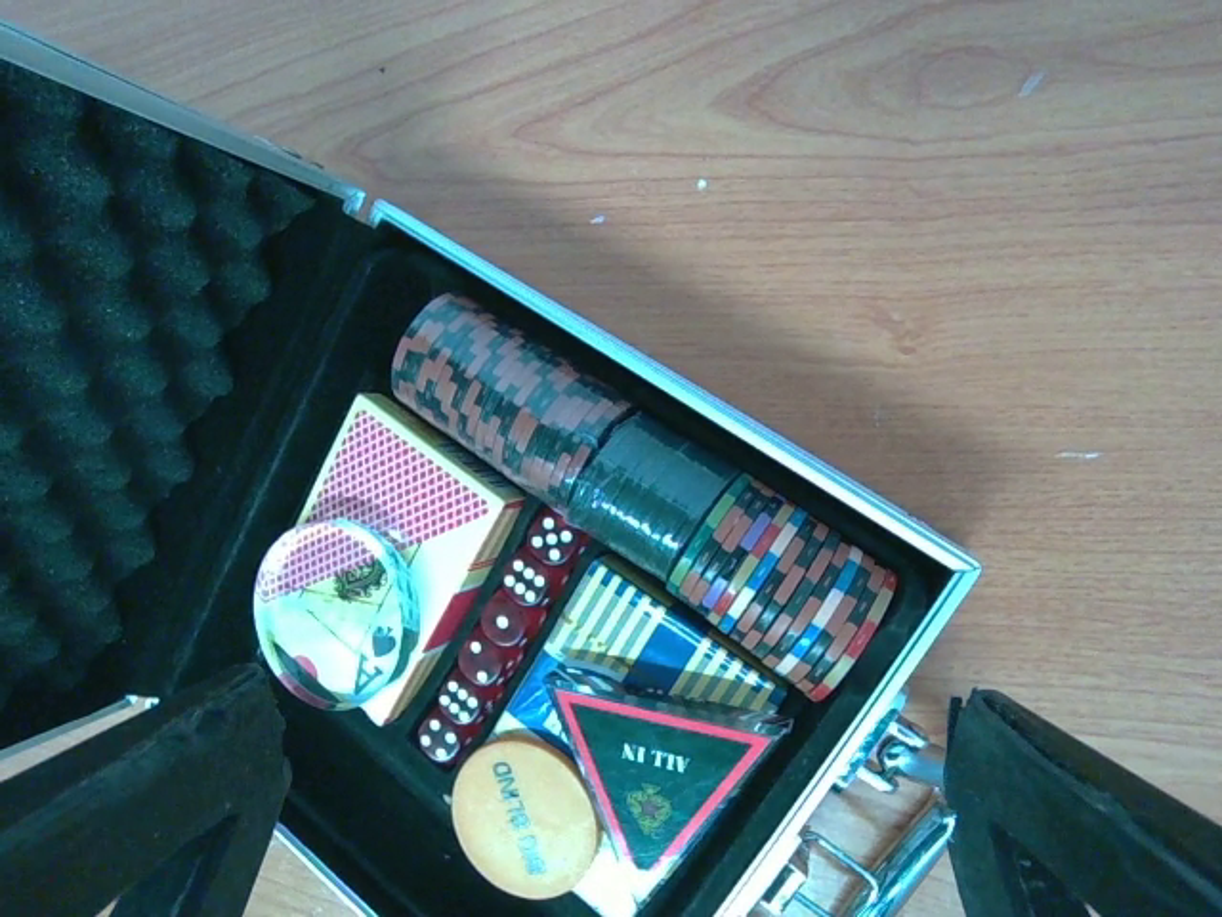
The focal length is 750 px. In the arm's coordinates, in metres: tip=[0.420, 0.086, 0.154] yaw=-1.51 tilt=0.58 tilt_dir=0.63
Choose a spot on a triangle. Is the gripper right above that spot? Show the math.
Triangle: pixel (663, 765)
Spot straight below the gripper: (752, 582)
Gap right in the picture ≈ -0.025 m
Gap up in the picture ≈ -0.052 m
Picture right, in the arm's axes = (cos(yaw), sin(yaw)) = (cos(-1.51), sin(-1.51)) = (0.061, -0.998)
Picture up, in the arm's axes = (-sin(yaw), cos(yaw)) = (0.998, 0.061)
Move = gap right × picture right + gap up × picture up = -0.025 × (0.061, -0.998) + (-0.052) × (0.998, 0.061) = (-0.053, 0.022) m
Target = tip + move = (0.420, 0.086) + (-0.053, 0.022) = (0.367, 0.108) m
Distance to move = √((-0.053)² + 0.022²) = 0.057 m
Lined up (within 0.02 m)? 0.057 ≥ 0.02, so no
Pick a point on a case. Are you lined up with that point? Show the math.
Case: pixel (205, 291)
Spot straight below the gripper: (752, 582)
Gap right in the picture ≈ -0.157 m
Gap up in the picture ≈ 0.082 m
Picture right, in the arm's axes = (cos(yaw), sin(yaw)) = (cos(-1.51), sin(-1.51)) = (0.061, -0.998)
Picture up, in the arm's axes = (-sin(yaw), cos(yaw)) = (0.998, 0.061)
Move = gap right × picture right + gap up × picture up = -0.157 × (0.061, -0.998) + 0.082 × (0.998, 0.061) = (0.072, 0.162) m
Target = tip + move = (0.420, 0.086) + (0.072, 0.162) = (0.492, 0.248) m
Distance to move = √(0.072² + 0.162²) = 0.177 m
Lined up (within 0.02 m)? 0.177 ≥ 0.02, so no
